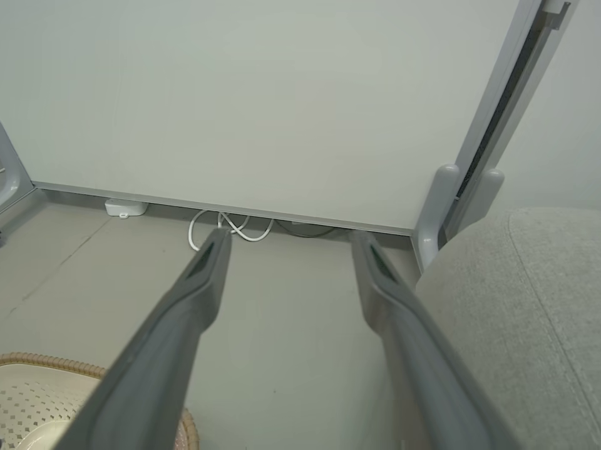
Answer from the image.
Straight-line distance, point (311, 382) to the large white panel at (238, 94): 19.7 inches.
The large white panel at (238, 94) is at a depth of 20.8 inches.
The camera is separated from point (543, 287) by 8.7 inches.
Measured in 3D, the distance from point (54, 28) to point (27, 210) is 19.3 inches.
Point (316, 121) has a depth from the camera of 21.5 inches.
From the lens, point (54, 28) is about 19.3 inches away.
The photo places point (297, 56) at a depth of 18.9 inches.
